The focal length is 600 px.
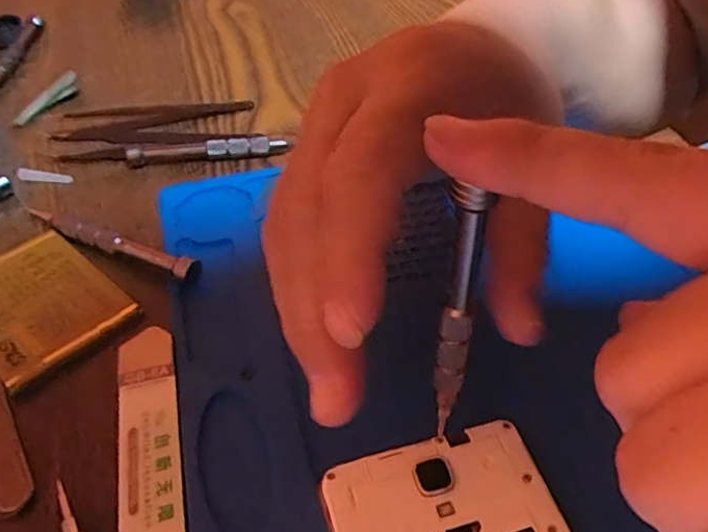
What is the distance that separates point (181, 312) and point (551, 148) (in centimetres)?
17.8

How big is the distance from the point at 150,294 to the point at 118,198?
0.262ft

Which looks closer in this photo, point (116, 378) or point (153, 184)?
point (116, 378)

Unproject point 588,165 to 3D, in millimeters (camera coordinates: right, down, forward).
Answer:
(47, -20, 118)

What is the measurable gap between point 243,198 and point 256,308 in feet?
0.256

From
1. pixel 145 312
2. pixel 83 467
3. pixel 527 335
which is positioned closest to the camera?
pixel 527 335

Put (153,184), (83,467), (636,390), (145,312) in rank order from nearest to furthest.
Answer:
(636,390) → (83,467) → (145,312) → (153,184)

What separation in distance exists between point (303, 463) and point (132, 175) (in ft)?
0.654

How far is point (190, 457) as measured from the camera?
8.21 inches

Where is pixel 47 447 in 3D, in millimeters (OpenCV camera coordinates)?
(-103, 61, 207)

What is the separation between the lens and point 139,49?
1.419ft

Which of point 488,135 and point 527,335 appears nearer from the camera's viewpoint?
point 488,135

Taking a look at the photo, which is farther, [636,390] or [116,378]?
[116,378]

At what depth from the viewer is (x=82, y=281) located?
0.265 metres

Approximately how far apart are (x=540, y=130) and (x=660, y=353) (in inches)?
1.97

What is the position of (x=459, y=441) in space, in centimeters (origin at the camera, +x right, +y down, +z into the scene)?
(3.6, 5.9, 20.3)

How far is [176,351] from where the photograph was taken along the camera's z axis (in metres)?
0.240

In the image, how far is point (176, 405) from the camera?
0.221 m

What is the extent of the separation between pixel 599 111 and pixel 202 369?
0.759ft

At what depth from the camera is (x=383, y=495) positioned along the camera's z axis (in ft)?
0.619

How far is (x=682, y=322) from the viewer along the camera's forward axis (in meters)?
0.108

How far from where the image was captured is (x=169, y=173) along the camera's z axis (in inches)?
12.82

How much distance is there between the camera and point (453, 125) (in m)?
0.131
